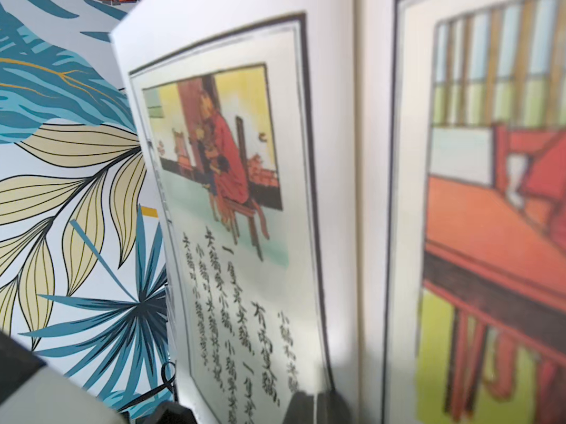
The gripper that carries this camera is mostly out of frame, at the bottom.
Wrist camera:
[INFO] lateral correction for the book at [482, 121]: right
[INFO] the book at [482, 121] z distance from camera: 0.05 m
[INFO] gripper-frame vertical shift to the book at [482, 121]: up by 0.07 m
